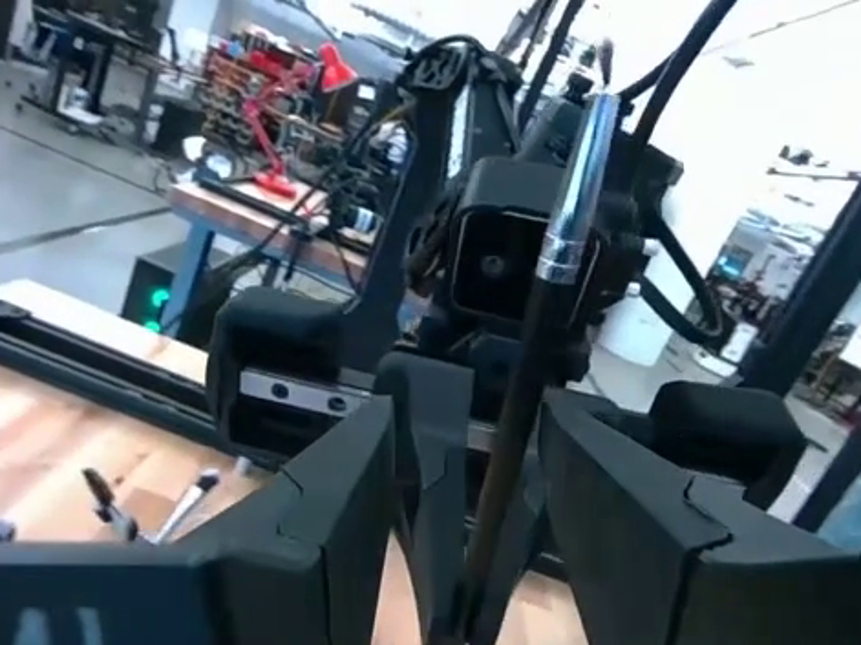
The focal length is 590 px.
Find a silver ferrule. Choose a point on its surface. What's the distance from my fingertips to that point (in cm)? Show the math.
Where the fingertips would meet: at (479, 430), depth ≈ 11.0 cm
Silver ferrule: at (569, 227), depth ≈ 9.8 cm
Ahead = object depth − fingertip depth = 9.8 − 11.0 = -1.2 cm
Right of the fingertips ≈ 1.4 cm
Down from the fingertips ≈ -3.5 cm
Straight-line distance = √(ahead² + right² + down²) = √((-1.2)² + 1.4² + (-3.5)²) = 4.0 cm
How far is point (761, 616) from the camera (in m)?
0.050
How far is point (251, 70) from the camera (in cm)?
468.4
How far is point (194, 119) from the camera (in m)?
4.865
